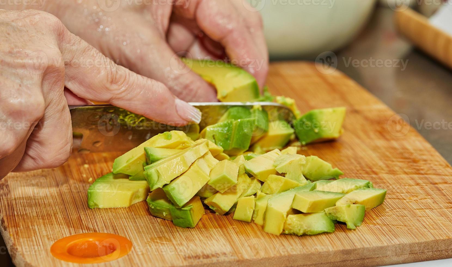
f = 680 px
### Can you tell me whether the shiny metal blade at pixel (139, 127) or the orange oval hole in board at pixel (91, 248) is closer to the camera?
orange oval hole in board

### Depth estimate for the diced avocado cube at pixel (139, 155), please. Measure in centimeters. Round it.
31

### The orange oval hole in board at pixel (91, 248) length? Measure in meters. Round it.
0.03

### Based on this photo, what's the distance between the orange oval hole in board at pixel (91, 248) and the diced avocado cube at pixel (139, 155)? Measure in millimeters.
49

